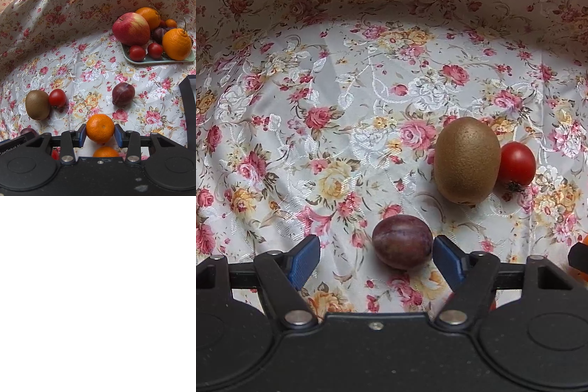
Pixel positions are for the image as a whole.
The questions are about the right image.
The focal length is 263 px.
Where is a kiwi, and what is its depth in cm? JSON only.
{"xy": [467, 160], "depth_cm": 15.1}
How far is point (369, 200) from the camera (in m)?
0.187
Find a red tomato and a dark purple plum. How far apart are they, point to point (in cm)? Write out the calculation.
Red tomato: pixel (517, 164), depth ≈ 16.7 cm
Dark purple plum: pixel (402, 241), depth ≈ 15.0 cm
Gap in the image plane ≈ 9.7 cm
Depth gap = 16.7 − 15.0 = 1.7 cm
Distance = √(gap in the image plane² + depth gap²) = √(9.7² + 1.7²) = 9.8 cm
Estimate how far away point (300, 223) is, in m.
0.178
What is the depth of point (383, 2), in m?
0.252
